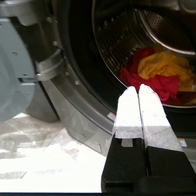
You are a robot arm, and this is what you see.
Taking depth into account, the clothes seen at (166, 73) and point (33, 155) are 0.670 m apart.
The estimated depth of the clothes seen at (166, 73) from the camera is 0.546 m.
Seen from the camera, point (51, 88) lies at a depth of 0.529 m.
